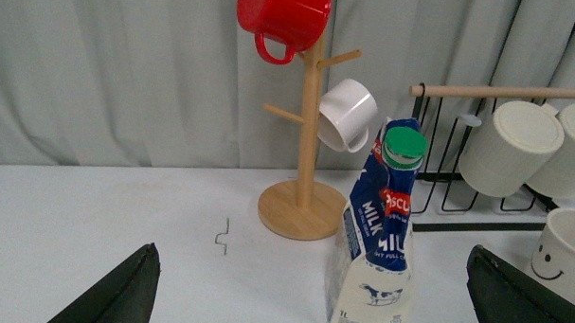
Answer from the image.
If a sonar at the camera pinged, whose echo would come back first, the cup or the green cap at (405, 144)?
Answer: The green cap
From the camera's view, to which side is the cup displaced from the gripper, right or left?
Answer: Right
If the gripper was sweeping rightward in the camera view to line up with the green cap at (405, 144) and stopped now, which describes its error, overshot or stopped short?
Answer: Stopped short
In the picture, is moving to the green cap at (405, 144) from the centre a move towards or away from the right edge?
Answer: Towards
